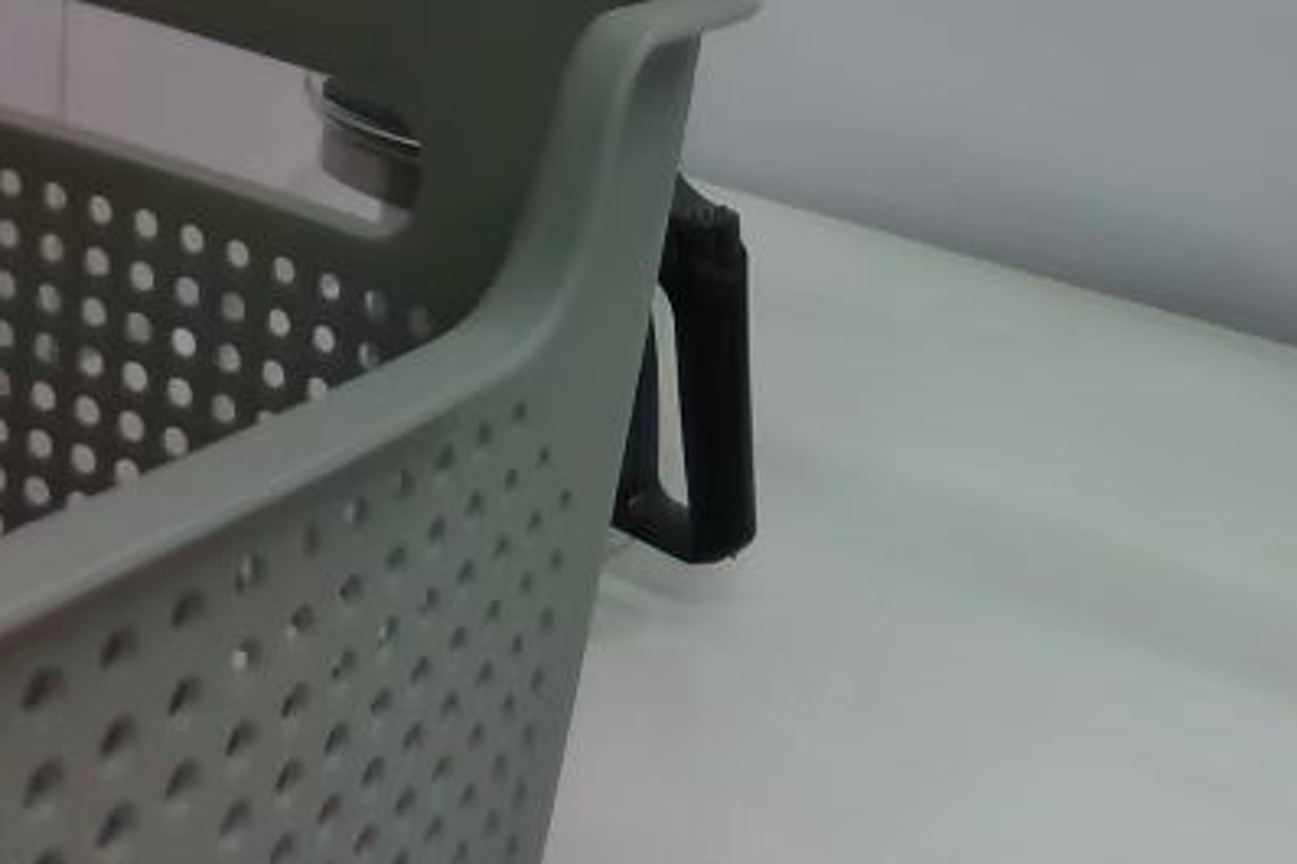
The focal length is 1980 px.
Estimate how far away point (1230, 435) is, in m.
0.73
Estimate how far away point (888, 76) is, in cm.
88.3
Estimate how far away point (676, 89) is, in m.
0.28
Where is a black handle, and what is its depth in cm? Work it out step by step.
Location: (705, 272)
Opposite edges: (685, 184), (685, 562)
Apparent span = 562 - 184 = 378 px
True span ≈ 9.6 cm
Depth = focal length × true span / apparent span = 1980 × 9.6 / 378 = 50.3 cm
